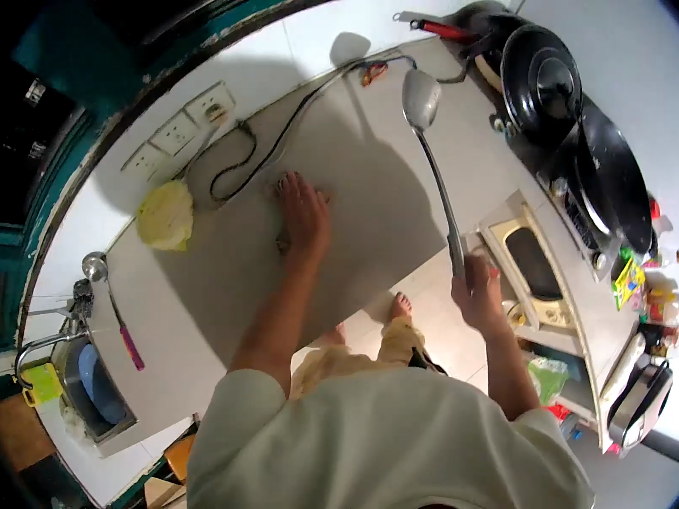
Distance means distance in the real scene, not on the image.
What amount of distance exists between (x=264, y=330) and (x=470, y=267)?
309 millimetres

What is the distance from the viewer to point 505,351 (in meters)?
0.305

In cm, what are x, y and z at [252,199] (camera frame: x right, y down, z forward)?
(-17.0, -10.9, 48.5)

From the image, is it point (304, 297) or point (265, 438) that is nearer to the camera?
point (265, 438)

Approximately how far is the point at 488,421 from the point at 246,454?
24.6 cm

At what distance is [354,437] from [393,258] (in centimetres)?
33.9

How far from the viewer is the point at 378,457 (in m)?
0.177

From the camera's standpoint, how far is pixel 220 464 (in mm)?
146

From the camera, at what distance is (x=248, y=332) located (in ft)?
1.126

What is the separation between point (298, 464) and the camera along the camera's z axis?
162mm

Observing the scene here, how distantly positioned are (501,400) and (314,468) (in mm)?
337

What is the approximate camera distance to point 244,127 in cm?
51.3

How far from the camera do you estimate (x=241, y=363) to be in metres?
0.316

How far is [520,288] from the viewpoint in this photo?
2.925ft

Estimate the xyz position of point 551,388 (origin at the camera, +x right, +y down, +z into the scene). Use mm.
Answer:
(1002, 643, 809)

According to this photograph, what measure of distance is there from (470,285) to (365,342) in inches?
36.93

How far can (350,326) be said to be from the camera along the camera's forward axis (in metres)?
1.249

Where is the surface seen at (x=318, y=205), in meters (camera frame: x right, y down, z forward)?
(-0.037, -0.087, 0.460)

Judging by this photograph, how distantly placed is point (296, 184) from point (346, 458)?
17.14 inches
